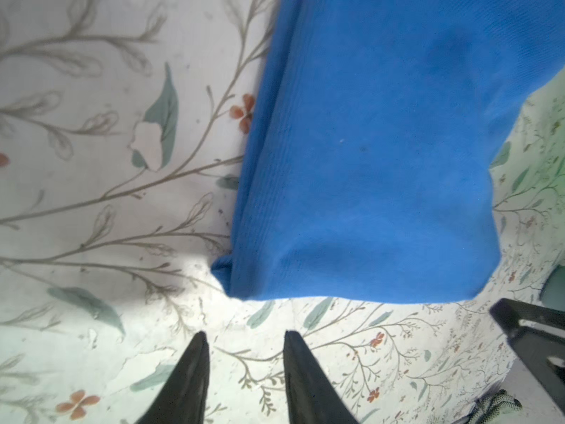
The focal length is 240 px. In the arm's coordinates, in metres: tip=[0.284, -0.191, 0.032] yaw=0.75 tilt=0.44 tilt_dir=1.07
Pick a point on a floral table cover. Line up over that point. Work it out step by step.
Floral table cover: at (93, 102)
Going straight down, the gripper lands at: (222, 297)
Gap right in the image ≈ -0.040 m
Gap up in the image ≈ 0.085 m
Image right, in the arm's axes = (cos(yaw), sin(yaw)) = (cos(0.75), sin(0.75)) = (0.732, 0.682)
Image up, in the arm's axes = (-sin(yaw), cos(yaw)) = (-0.682, 0.732)
Move = gap right × image right + gap up × image up = -0.040 × (0.732, 0.682) + 0.085 × (-0.682, 0.732) = (-0.087, 0.035) m
Target = tip + move = (0.284, -0.191) + (-0.087, 0.035) = (0.197, -0.156) m
Distance to move = √((-0.087)² + 0.035²) = 0.094 m
Lined up to begin with (within 0.02 m)? 0.094 ≥ 0.02, so no
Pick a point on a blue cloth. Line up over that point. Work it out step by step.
Blue cloth: at (397, 86)
Going straight down, the gripper lands at: (222, 297)
Gap right in the image ≈ 0.075 m
Gap up in the image ≈ 0.093 m
Image right, in the arm's axes = (cos(yaw), sin(yaw)) = (cos(0.75), sin(0.75)) = (0.732, 0.682)
Image up, in the arm's axes = (-sin(yaw), cos(yaw)) = (-0.682, 0.732)
Move = gap right × image right + gap up × image up = 0.075 × (0.732, 0.682) + 0.093 × (-0.682, 0.732) = (-0.009, 0.119) m
Target = tip + move = (0.284, -0.191) + (-0.009, 0.119) = (0.275, -0.072) m
Distance to move = √((-0.009)² + 0.119²) = 0.119 m
Lined up to begin with (within 0.02 m)? 0.119 ≥ 0.02, so no
